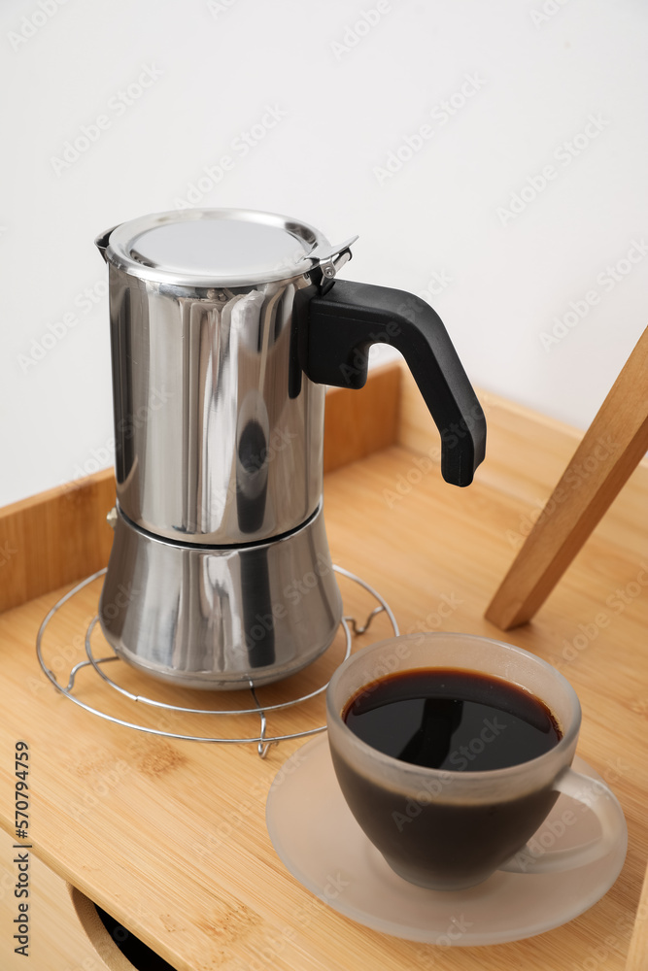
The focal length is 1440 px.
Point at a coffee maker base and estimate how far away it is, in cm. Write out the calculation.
Location: (220, 606)
Endpoints: (99, 608), (340, 606)
Span in pixels = sqrt((340 - 99)^2 + (608 - 606)^2) = 241 px
Real span: about 9.9 cm
Depth = focal length * real span / span in pixels = 1440 * 9.9 / 241 = 59.2 cm
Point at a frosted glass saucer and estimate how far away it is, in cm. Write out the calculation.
Location: (408, 905)
Endpoints: (268, 829), (592, 905)
Span in pixels = sqrt((592 - 268)^2 + (905 - 829)^2) = 333 px
Real span: about 11.9 cm
Depth = focal length * real span / span in pixels = 1440 * 11.9 / 333 = 51.5 cm
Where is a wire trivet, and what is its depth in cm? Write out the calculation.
Location: (144, 699)
Endpoints: (51, 679), (397, 632)
Span in pixels = sqrt((397 - 51)^2 + (679 - 632)^2) = 349 px
Real span: about 15.0 cm
Depth = focal length * real span / span in pixels = 1440 * 15.0 / 349 = 61.9 cm
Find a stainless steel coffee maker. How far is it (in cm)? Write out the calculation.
Location: (244, 438)
Endpoints: (205, 686), (275, 217)
Span in pixels = sqrt((275 - 205)^2 + (686 - 217)^2) = 474 px
Real span: about 18.6 cm
Depth = focal length * real span / span in pixels = 1440 * 18.6 / 474 = 56.5 cm
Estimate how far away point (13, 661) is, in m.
0.637
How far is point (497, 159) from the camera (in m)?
0.779
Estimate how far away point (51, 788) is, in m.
0.567
